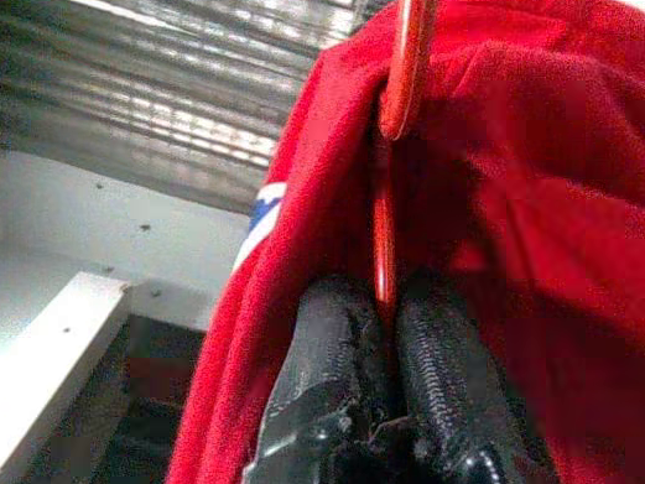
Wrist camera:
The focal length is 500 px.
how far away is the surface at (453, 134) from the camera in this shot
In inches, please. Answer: 3.8
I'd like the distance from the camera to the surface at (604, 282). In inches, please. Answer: 3.9
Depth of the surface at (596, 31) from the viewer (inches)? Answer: 4.4
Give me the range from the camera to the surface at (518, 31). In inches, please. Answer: 4.5
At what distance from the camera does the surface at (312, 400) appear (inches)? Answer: 2.4
